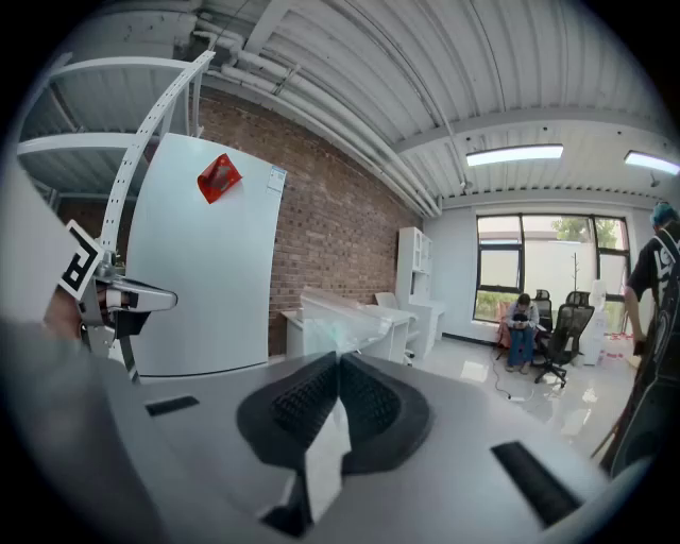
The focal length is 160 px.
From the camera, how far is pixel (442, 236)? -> 3.06 m
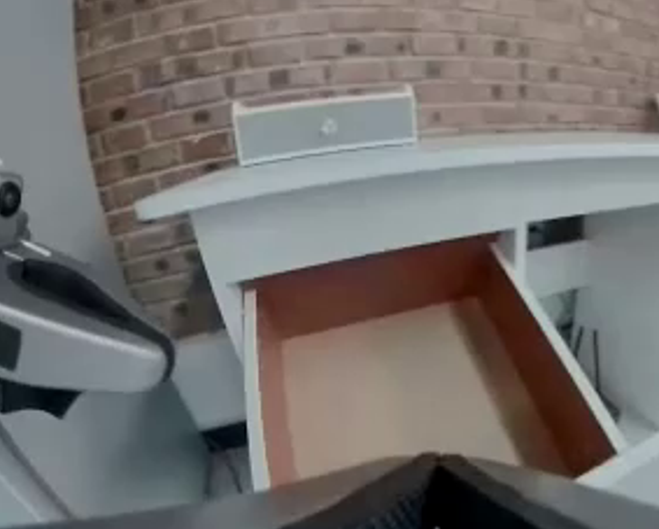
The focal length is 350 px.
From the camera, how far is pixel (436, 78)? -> 0.79 m
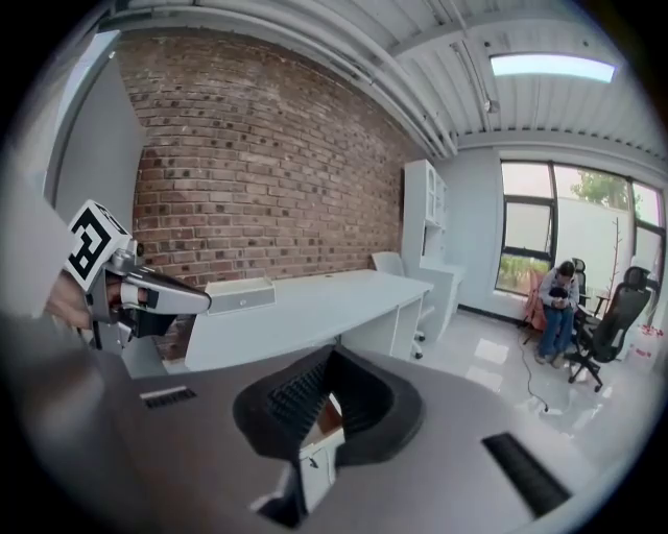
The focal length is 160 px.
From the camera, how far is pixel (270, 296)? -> 0.57 m
